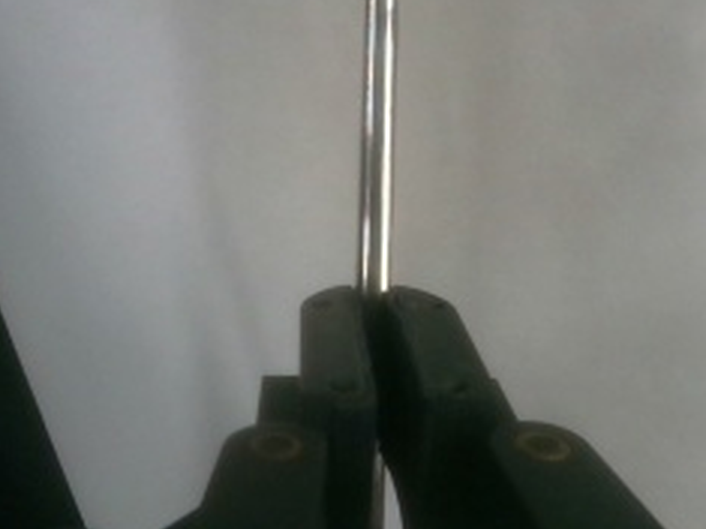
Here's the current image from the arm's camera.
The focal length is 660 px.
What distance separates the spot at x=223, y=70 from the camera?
Roughly 16.0 centimeters
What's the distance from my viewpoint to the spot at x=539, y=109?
Roughly 17.6 centimeters
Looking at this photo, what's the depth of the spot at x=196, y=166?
Roughly 16.0 centimeters
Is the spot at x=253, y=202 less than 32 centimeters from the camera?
Yes
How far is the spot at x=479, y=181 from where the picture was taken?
Roughly 17.4 centimeters
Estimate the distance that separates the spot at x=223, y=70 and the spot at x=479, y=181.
Roughly 7.1 centimeters
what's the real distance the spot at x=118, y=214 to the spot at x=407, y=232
Roughly 7.2 centimeters
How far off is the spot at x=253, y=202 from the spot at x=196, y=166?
Roughly 1.6 centimeters
